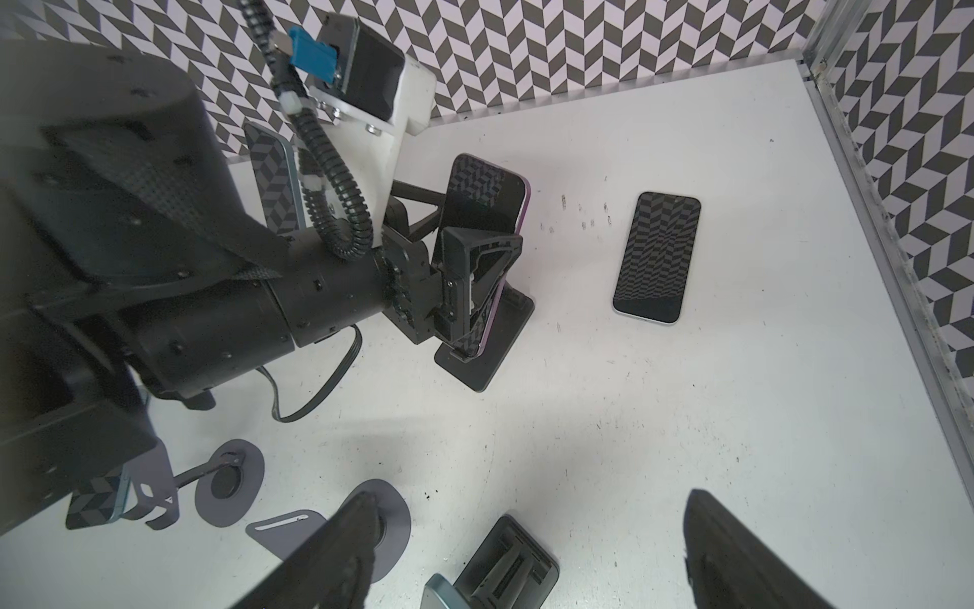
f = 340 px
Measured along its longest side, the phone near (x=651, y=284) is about 152 millimeters.
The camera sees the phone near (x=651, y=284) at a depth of 377 millimeters.
